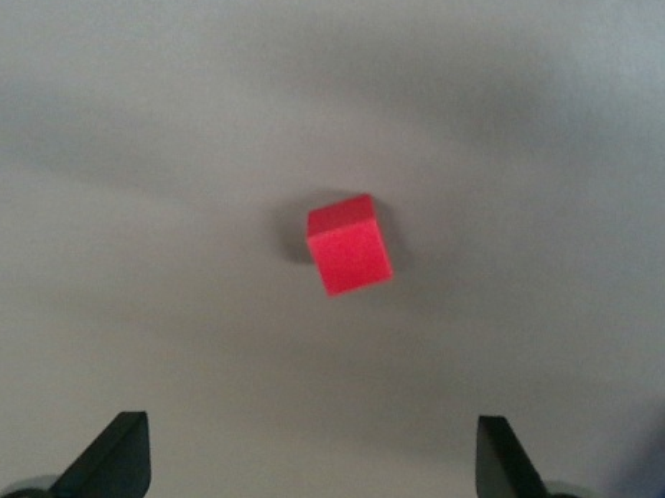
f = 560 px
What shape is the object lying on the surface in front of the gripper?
A cube
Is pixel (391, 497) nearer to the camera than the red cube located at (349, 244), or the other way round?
The red cube located at (349, 244)
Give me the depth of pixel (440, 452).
Roughly 37.0 centimeters
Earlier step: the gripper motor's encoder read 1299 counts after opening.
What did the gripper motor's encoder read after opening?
The encoder read 1299 counts after the gripper opened.
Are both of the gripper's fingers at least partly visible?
Yes, both are
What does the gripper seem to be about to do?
Pick up the small block
